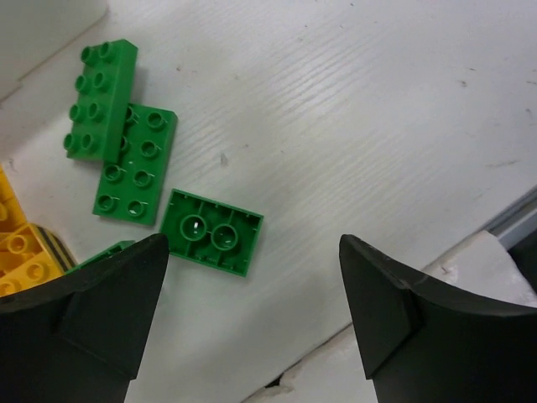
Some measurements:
[request] Compute the lateral displacement of the long green brick at (103, 86) from the center of the fingertips. Give it in metres. Format: JSON Count right as positive.
[reply] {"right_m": -0.078}
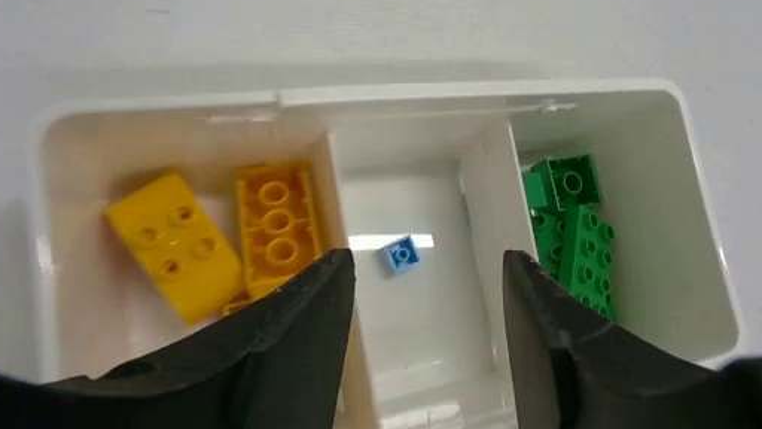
[request] Compute the lateral displacement of the green brick at (585, 242) from the center of the fingertips. Give it in metres. Format: JSON Count right as positive.
[reply] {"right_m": 0.074}
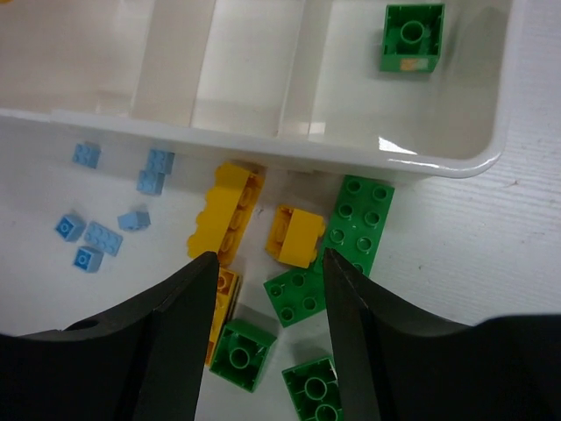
[request] Compute the lateral displacement of the yellow-orange two-by-four plastic brick at (229, 280) from the center of the fingertips. Give it in metres. Format: JSON Count right as positive.
[reply] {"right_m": -0.029}
